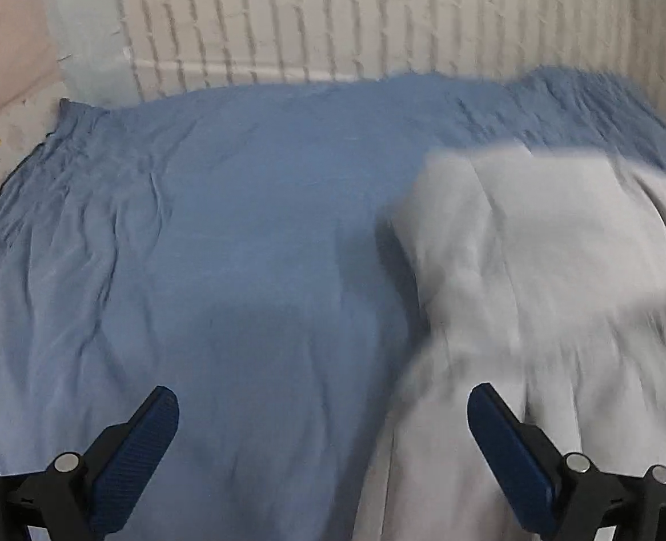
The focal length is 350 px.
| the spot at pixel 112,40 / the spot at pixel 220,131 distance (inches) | 27 |
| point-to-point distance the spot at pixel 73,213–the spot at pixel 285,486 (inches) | 24 |
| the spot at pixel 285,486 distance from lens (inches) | 9 |
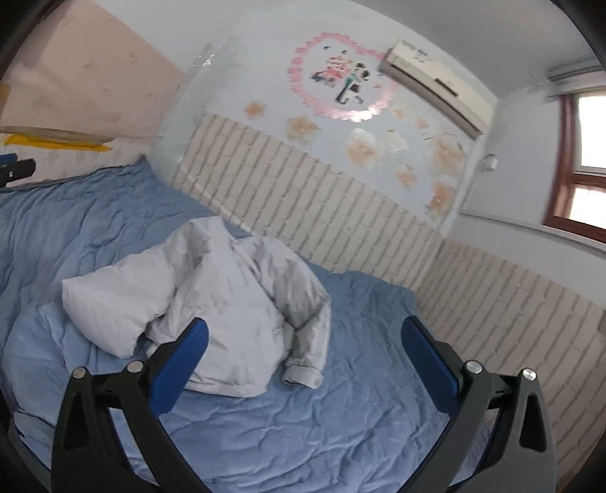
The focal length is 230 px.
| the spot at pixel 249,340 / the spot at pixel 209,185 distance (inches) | 49 |
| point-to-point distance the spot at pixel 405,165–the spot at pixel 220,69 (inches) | 57 |
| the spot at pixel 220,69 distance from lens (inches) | 47 |
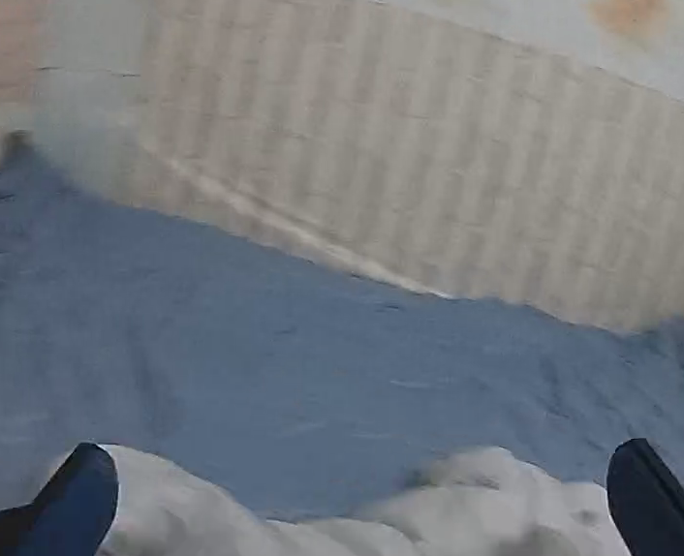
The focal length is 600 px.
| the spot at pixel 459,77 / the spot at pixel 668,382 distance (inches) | 31 |
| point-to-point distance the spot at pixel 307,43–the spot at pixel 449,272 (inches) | 24 |
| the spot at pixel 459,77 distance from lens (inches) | 49 |
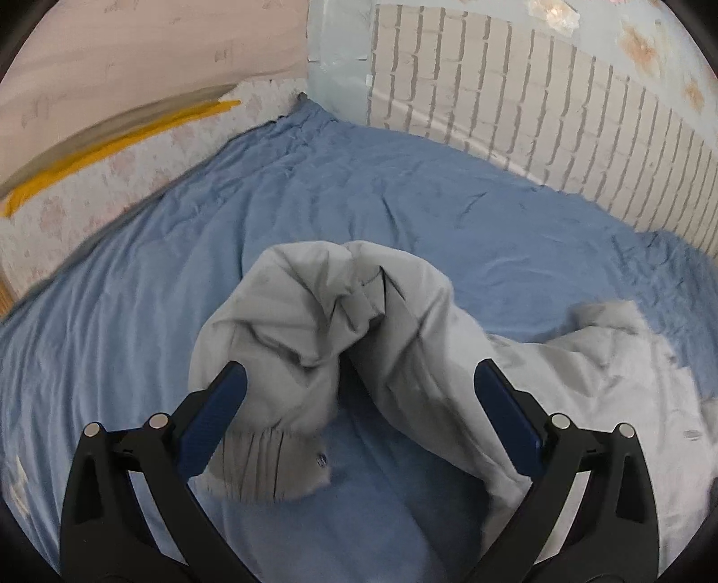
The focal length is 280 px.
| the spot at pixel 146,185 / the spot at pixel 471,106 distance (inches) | 43 |
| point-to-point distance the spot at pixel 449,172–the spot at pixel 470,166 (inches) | 5 |
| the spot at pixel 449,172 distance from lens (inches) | 29 |
